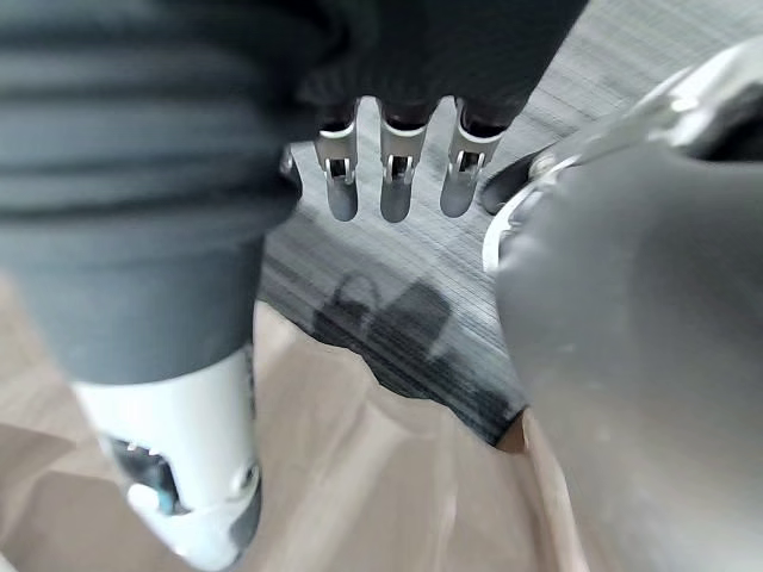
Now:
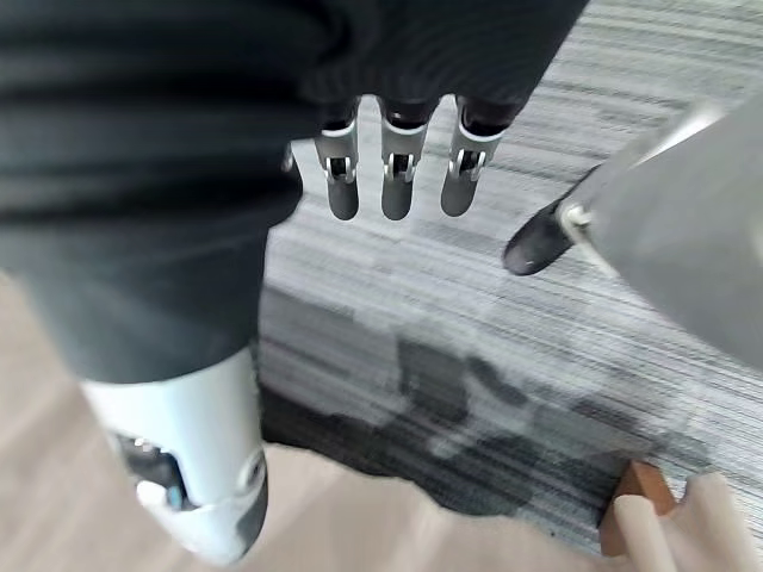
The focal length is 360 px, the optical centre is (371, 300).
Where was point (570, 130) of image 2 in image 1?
[573, 85]
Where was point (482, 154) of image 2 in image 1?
on the gripper
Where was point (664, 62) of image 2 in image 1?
[672, 45]
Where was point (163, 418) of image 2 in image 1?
on the gripper
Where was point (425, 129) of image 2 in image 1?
on the gripper
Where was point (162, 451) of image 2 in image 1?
on the gripper
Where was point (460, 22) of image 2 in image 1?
on the gripper
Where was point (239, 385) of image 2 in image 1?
on the gripper
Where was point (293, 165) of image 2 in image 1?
on the gripper
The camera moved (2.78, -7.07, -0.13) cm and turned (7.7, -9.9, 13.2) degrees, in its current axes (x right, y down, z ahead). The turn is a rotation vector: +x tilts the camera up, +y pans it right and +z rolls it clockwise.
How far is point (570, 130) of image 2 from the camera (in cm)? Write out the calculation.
Same point in image 1: (573, 85)
Lens distortion: small
Corrected for the turn = (573, 85) rotated by (-7.7, 9.9, -13.2) degrees = (589, 81)
Parallax in y = 81 - 130 = -49 px
Pixels from centre = 81 - 300 = -219 px
Depth = (focal length · move down - pixels from centre · move ahead) / parallax = (360 · (-7.07) - (-219) · (-0.13)) / (-49) = (-2545.2 - 28.47) / (-49) = -2573.67 / (-49) = 52.5 cm
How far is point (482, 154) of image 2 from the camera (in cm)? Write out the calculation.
Same point in image 1: it moves with the camera, so can't triangulate
Depth by eye ≈ 13.3 cm
